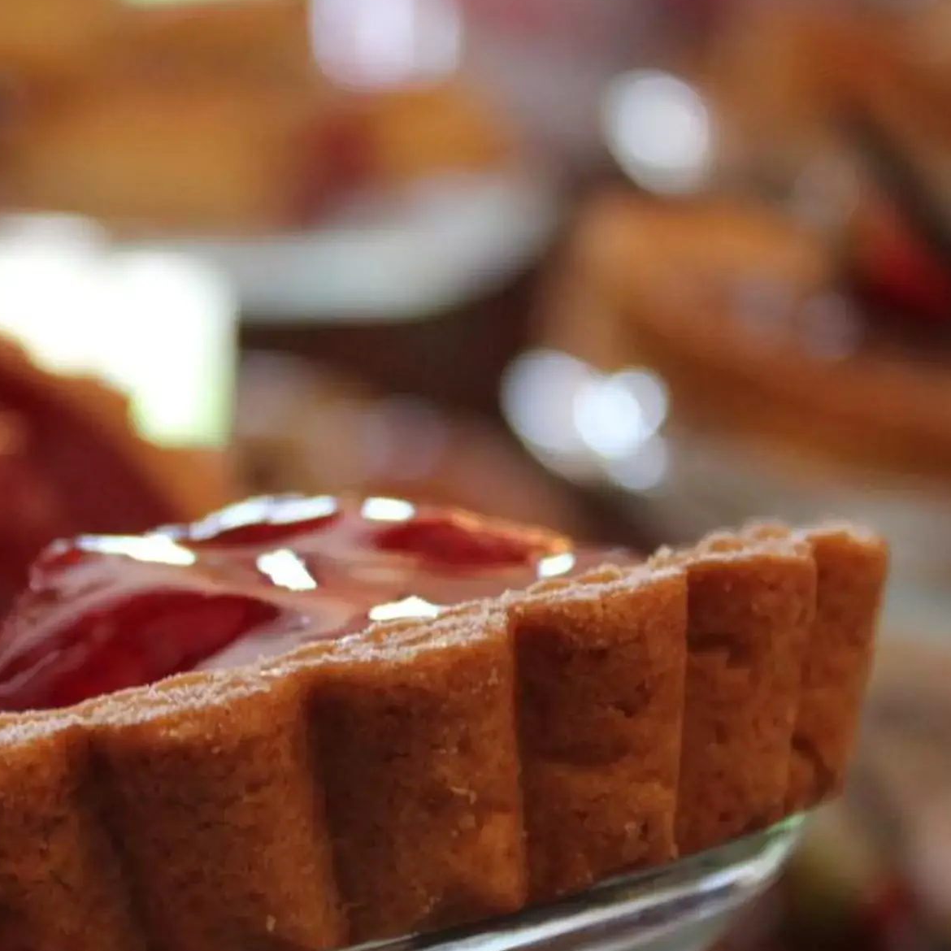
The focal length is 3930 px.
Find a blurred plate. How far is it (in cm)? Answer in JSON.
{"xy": [389, 250], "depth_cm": 75.2}
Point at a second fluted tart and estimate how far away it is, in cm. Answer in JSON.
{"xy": [319, 742], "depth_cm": 32.4}
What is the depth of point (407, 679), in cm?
32.3
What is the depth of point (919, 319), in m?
0.546
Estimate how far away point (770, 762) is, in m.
0.333
